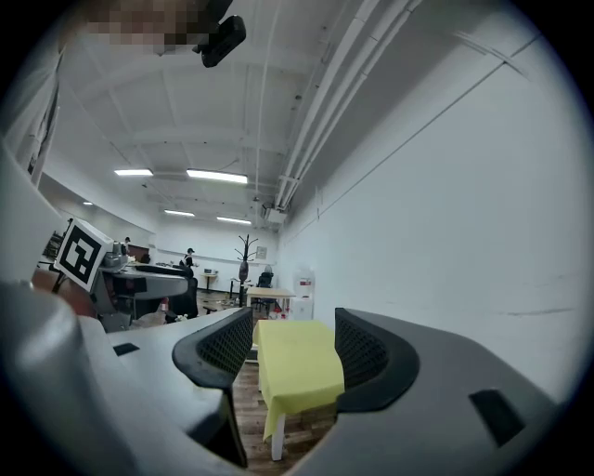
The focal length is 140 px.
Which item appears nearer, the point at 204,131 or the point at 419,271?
the point at 419,271

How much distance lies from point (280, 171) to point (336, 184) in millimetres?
1820

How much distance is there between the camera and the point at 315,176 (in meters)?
2.584

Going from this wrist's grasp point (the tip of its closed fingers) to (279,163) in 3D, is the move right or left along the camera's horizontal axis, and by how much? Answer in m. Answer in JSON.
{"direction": "left", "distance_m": 0.351}

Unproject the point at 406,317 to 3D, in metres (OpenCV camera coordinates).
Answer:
(0.668, 0.466, 0.650)

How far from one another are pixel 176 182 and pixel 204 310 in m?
3.761

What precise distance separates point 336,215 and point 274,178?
2.445 meters

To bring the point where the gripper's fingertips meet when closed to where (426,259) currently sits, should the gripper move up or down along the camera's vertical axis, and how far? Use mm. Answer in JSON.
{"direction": "down", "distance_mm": 59}

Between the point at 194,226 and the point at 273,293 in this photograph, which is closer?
the point at 273,293

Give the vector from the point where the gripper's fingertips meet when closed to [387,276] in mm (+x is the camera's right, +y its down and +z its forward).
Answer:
(648, 204, 758)

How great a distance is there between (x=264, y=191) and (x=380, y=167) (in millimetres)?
3210

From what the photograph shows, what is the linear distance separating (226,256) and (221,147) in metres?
3.709

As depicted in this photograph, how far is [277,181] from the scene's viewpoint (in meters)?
3.501

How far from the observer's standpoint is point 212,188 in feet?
12.114

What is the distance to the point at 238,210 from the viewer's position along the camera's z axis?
4909 millimetres

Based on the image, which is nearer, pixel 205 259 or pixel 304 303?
pixel 304 303

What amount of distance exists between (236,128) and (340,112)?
211.3 cm

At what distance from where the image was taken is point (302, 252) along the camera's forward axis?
9.241 feet

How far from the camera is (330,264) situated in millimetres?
1660

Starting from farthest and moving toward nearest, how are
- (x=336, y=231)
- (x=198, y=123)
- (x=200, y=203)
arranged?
(x=200, y=203) > (x=198, y=123) > (x=336, y=231)

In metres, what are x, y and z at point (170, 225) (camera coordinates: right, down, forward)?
(-4.826, -0.550, 4.354)

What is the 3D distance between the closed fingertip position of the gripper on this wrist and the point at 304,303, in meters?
1.994

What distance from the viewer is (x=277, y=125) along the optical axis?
2.149 metres

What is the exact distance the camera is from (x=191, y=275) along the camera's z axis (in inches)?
68.13

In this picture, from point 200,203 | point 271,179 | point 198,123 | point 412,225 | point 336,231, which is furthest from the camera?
point 200,203

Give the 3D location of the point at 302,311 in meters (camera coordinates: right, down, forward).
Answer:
(0.091, 1.019, 1.859)

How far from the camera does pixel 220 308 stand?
11.332 ft
